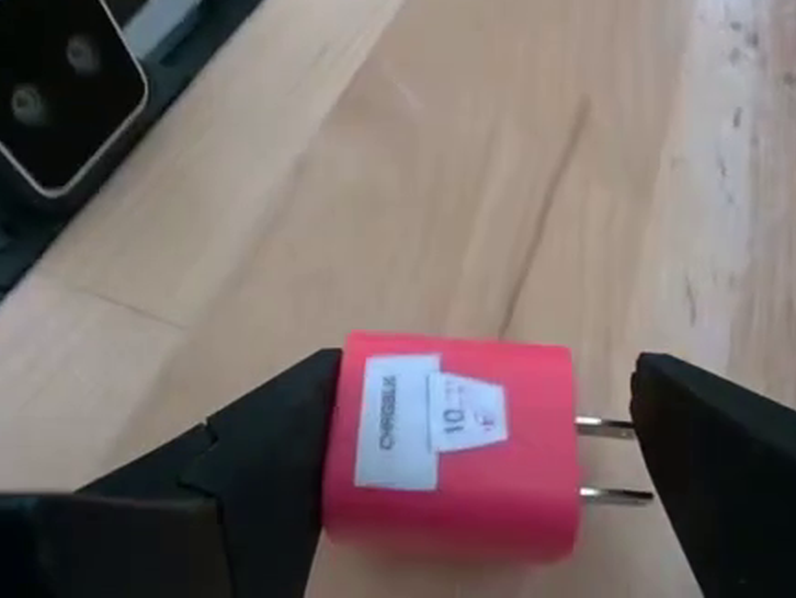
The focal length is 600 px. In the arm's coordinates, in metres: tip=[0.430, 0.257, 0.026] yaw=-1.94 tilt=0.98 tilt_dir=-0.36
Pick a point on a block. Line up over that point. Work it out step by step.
Block: pixel (491, 394)
Going straight down, the gripper lands at: (484, 370)
Error right in the image: about 0.000 m
Error up in the image: about -0.012 m
Image right, in the arm's axes = (cos(yaw), sin(yaw)) = (cos(-1.94), sin(-1.94)) = (-0.361, -0.933)
Image up, in the arm's axes = (-sin(yaw), cos(yaw)) = (0.933, -0.361)
Move = error right * image right + error up * image up = 0.000 * (-0.361, -0.933) + (-0.012) * (0.933, -0.361) = (-0.011, 0.004) m
Goal = tip + move = (0.430, 0.257) + (-0.011, 0.004) = (0.419, 0.261) m
Distance to move = sqrt((-0.011)^2 + 0.004^2) = 0.012 m
Lined up before the move (within 0.02 m)? 0.012 < 0.02, so yes
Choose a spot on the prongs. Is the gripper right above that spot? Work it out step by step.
Prongs: pixel (611, 495)
Going straight down, the gripper lands at: (484, 370)
Error right in the image: about 0.022 m
Error up in the image: about -0.020 m
Image right, in the arm's axes = (cos(yaw), sin(yaw)) = (cos(-1.94), sin(-1.94)) = (-0.361, -0.933)
Image up, in the arm's axes = (-sin(yaw), cos(yaw)) = (0.933, -0.361)
Move = error right * image right + error up * image up = 0.022 * (-0.361, -0.933) + (-0.020) * (0.933, -0.361) = (-0.027, -0.013) m
Goal = tip + move = (0.430, 0.257) + (-0.027, -0.013) = (0.403, 0.244) m
Distance to move = sqrt((-0.027)^2 + (-0.013)^2) = 0.030 m
Lined up (within 0.02 m)? 0.030 >= 0.02, so no
